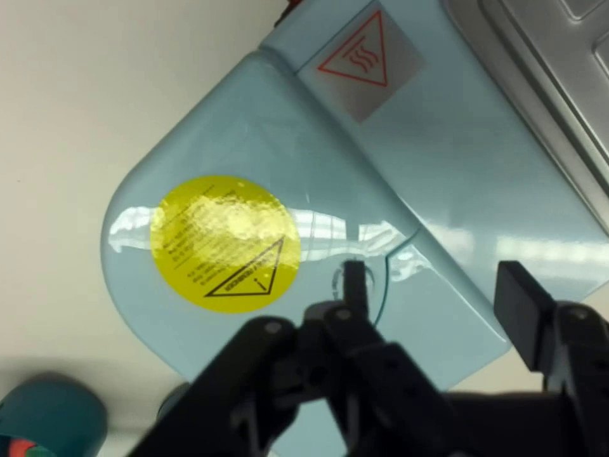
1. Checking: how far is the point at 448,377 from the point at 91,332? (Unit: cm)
Approx. 38.0 centimetres
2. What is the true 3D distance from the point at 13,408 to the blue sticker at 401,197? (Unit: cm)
No blue sticker in this image
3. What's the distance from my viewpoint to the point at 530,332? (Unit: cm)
Approx. 13.2 centimetres
